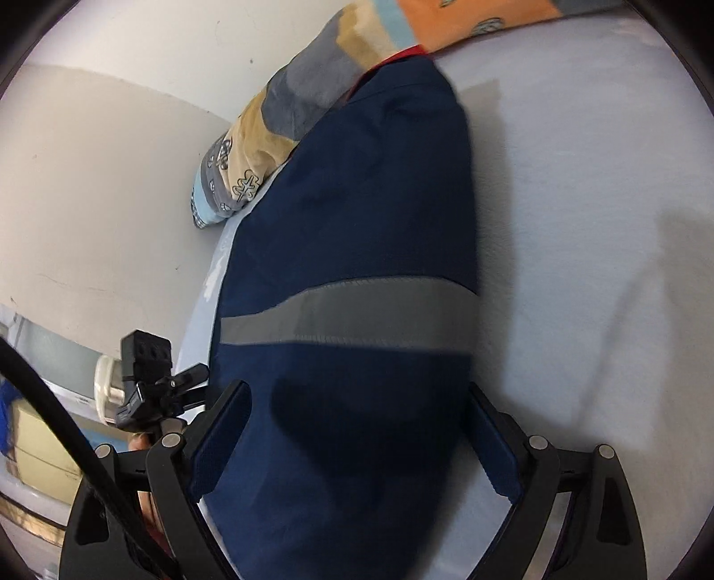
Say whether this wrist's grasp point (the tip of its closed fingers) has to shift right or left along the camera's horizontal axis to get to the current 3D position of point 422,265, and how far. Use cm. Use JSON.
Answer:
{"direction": "right", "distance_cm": 2.6}

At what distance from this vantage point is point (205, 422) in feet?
0.264

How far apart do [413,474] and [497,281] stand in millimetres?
89

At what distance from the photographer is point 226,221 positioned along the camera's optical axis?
85.6 cm

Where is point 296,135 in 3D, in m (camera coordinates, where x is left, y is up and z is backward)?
(0.102, 0.315, -0.424)

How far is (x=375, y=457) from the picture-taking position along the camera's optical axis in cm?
9.3

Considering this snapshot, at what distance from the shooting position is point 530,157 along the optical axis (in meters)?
0.111

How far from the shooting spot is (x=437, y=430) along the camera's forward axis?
0.305ft

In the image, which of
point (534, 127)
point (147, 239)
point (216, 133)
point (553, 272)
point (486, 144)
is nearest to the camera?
point (553, 272)

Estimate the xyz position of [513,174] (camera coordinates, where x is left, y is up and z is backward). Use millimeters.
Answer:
(-87, 73, -118)

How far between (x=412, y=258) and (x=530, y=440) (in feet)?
0.261

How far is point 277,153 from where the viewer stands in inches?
18.95

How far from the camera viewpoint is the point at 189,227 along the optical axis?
85.8 cm

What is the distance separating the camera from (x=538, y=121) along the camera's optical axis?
0.357ft

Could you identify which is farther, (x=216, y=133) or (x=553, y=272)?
(x=216, y=133)

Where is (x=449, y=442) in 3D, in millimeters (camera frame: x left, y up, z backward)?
(-38, -53, -94)

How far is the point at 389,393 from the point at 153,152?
1.201m

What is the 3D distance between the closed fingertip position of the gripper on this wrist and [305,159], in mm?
161

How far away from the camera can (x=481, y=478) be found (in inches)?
3.32

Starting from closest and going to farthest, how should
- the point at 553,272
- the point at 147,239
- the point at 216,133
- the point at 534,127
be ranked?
the point at 553,272 < the point at 534,127 < the point at 147,239 < the point at 216,133

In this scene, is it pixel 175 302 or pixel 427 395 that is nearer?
pixel 427 395

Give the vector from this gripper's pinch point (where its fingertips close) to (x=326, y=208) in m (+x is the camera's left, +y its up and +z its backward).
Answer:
(0.016, 0.095, -0.025)

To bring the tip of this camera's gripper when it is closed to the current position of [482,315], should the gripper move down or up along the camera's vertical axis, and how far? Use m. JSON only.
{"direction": "up", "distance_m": 0.033}

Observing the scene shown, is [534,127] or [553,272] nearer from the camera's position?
[553,272]

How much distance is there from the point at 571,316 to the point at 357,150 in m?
0.142

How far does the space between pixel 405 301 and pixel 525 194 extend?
0.086m

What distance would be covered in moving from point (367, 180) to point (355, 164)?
0.072ft
